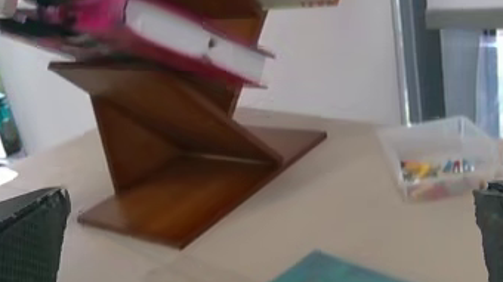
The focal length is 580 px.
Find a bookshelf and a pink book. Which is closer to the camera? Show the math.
Bookshelf: at (185, 163), depth ≈ 71.2 cm
Pink book: at (135, 24), depth ≈ 45.4 cm
Comparison: 45.4 < 71.2
Closer to the camera: pink book
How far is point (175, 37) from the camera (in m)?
0.481
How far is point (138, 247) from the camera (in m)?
0.557
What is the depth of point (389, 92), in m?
0.901
